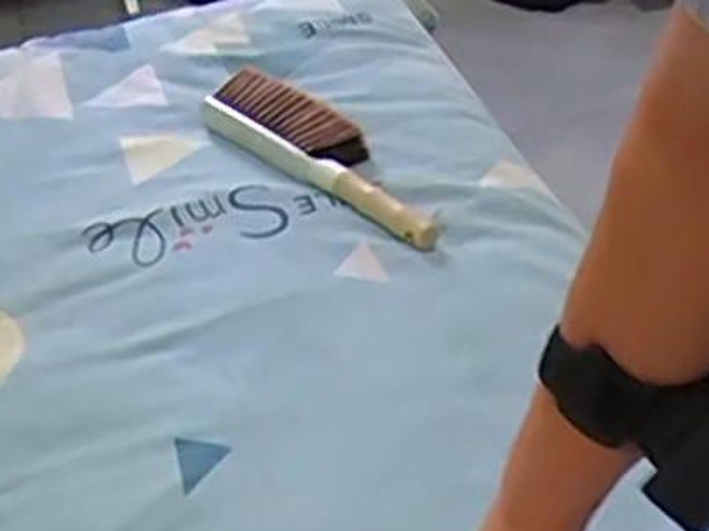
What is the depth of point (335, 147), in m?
1.030
